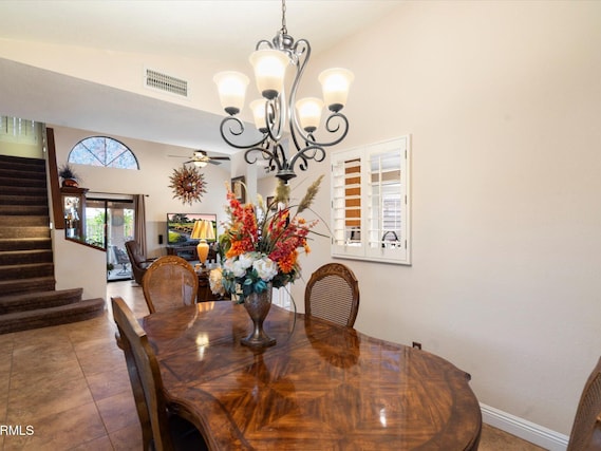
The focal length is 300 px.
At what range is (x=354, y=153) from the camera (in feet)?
9.34

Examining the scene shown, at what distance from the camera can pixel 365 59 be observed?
9.15ft

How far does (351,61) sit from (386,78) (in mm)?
503

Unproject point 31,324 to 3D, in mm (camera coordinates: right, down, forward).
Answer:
(-3514, 1294, 3842)

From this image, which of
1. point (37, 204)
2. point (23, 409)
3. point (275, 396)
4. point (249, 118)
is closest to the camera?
point (275, 396)

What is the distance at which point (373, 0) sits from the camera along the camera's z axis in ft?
8.05

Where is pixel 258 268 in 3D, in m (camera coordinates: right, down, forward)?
(-0.20, 0.20, 1.38)

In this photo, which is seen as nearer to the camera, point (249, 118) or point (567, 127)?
point (567, 127)

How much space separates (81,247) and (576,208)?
5999mm

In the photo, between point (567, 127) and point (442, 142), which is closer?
point (567, 127)

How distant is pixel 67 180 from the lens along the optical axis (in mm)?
6707

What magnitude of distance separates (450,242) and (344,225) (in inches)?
40.4

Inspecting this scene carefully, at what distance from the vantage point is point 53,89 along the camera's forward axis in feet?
8.81

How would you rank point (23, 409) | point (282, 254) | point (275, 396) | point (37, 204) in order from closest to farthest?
1. point (275, 396)
2. point (282, 254)
3. point (23, 409)
4. point (37, 204)

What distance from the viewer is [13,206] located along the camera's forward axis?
541 cm

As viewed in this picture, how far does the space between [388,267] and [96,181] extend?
8.07 m

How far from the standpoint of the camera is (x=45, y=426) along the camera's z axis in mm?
1996

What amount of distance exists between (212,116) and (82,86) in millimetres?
1190

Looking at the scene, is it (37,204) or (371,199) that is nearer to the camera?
(371,199)

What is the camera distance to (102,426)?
6.62 ft

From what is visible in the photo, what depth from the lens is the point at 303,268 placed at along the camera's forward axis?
345cm

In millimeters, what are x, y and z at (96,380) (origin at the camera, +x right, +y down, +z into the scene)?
(-1799, 1369, 2608)

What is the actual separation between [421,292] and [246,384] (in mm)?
1730
